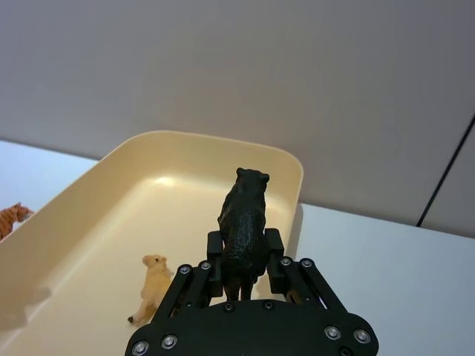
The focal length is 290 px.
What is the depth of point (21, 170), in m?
0.49
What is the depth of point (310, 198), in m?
0.41
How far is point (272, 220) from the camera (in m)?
0.38
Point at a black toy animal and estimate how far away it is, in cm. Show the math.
Position in the image: (244, 211)
Endpoints: (220, 234), (263, 234)
Size in pixels = 263 − 220 = 43 px
Real size ≈ 2.4 cm
Depth = focal length × real size ÷ size in pixels = 290 × 2.4 ÷ 43 = 16.2 cm
